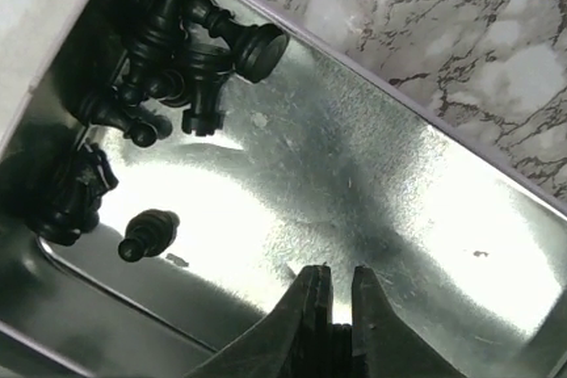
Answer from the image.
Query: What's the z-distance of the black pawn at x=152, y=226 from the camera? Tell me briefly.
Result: 0.194 m from the camera.
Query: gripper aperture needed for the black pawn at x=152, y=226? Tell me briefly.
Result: Roughly 0.015 m.
